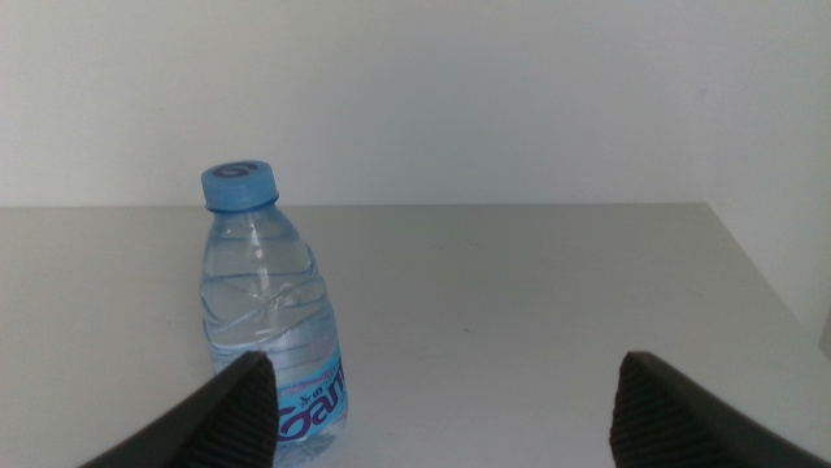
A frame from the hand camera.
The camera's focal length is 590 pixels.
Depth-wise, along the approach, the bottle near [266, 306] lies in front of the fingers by 14.4 centimeters.
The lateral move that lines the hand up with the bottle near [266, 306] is 7.6 centimeters to the left.
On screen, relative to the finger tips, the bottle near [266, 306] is higher.
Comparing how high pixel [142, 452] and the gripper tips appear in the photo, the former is lower.
